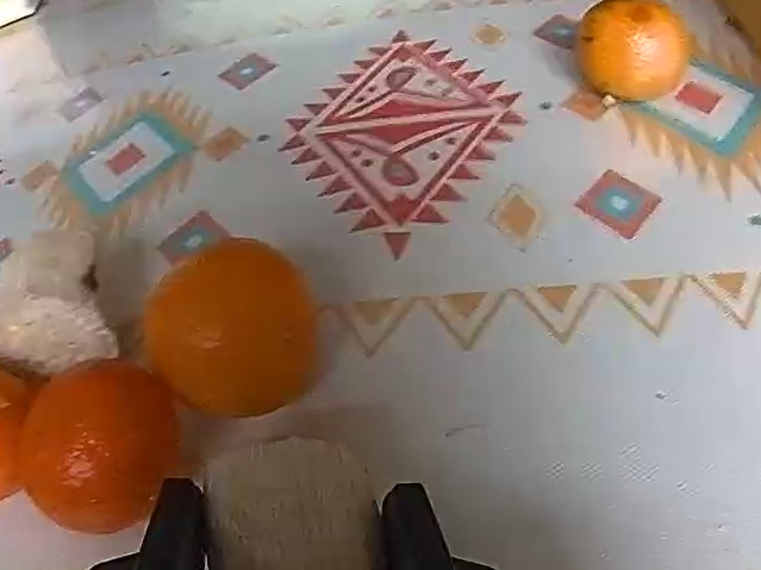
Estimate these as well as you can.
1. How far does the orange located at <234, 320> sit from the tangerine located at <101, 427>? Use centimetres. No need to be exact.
3 cm
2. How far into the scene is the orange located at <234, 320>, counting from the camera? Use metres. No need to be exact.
0.14 m
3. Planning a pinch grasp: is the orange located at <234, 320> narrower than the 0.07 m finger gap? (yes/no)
Yes
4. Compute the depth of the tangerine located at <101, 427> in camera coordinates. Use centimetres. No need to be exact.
13 cm
